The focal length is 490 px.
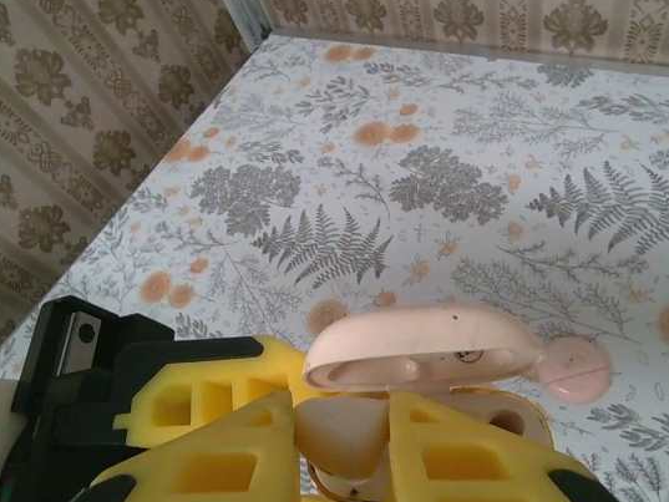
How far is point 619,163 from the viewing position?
0.46 metres

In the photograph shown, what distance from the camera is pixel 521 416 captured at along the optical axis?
0.11 m

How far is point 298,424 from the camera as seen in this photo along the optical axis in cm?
8.3

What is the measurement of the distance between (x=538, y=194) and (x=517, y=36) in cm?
25.1

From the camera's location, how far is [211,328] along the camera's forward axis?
0.50m

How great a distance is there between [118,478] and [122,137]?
72.2cm

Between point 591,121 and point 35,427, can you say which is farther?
point 591,121

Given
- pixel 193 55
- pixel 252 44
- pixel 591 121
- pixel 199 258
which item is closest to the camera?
pixel 591 121

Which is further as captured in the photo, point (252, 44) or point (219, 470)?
point (252, 44)

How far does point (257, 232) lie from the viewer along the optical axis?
55.0cm

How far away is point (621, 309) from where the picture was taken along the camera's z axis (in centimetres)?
38.8

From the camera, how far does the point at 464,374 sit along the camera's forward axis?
11.0cm

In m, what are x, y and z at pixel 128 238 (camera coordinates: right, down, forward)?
(-0.259, -0.016, 0.610)

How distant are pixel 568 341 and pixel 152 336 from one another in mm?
322

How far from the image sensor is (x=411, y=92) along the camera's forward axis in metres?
0.60

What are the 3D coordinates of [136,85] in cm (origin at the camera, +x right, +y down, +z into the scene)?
(-28.7, -24.0, 69.1)

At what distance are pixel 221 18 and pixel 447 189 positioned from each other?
51.4cm

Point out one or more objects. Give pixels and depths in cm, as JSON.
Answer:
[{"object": "floral table", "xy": [455, 183], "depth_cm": 50.3}, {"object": "pale pink earbud", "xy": [349, 426], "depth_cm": 8.8}, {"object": "open lid", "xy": [430, 351], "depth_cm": 10.0}]
